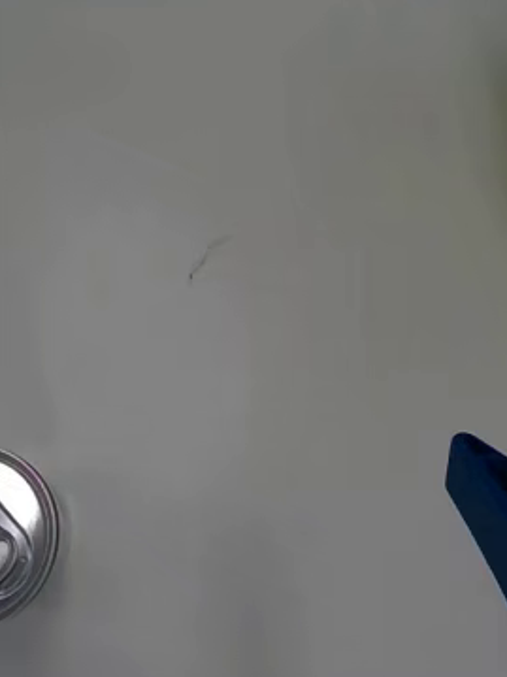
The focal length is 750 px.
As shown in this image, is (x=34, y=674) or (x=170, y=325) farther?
(x=170, y=325)

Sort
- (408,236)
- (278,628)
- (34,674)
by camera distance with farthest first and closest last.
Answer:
(408,236) → (278,628) → (34,674)

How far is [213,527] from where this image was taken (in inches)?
12.93

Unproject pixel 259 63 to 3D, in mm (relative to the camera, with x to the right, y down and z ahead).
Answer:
(4, -149, 391)

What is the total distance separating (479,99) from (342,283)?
141 mm

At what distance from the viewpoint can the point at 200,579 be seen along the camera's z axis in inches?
12.67

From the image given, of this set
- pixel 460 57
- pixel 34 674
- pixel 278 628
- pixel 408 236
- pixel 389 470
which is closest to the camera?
pixel 34 674

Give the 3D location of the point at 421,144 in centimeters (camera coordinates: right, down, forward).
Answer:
(8.9, -10.4, 39.8)

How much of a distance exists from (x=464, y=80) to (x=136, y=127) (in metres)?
0.187

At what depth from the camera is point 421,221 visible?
386 mm

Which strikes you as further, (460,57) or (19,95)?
(460,57)

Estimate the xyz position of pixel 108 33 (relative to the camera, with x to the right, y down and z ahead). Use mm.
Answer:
(-77, -164, 377)

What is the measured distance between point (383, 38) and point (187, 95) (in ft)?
0.394

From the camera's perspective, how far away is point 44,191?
1.139ft

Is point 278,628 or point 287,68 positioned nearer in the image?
point 278,628

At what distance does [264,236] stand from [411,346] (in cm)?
8.8

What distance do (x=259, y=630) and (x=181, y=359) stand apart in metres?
0.118

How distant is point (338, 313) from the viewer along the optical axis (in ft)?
1.196

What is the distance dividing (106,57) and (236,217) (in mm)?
112

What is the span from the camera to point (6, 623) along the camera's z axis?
300 mm

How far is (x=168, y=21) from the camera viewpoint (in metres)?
0.387

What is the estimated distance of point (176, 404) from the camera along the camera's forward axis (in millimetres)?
337

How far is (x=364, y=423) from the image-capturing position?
0.354m
